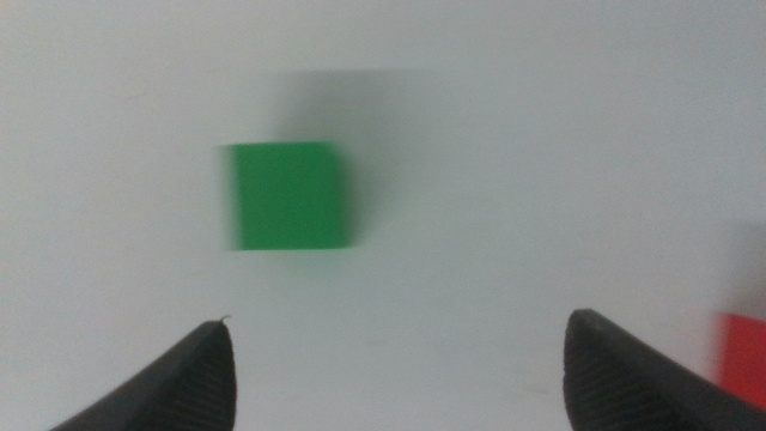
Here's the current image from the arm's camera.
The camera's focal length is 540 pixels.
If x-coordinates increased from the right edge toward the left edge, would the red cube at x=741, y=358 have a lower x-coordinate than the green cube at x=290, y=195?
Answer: Yes.
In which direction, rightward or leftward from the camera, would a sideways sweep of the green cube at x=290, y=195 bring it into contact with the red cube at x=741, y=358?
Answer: Rightward.
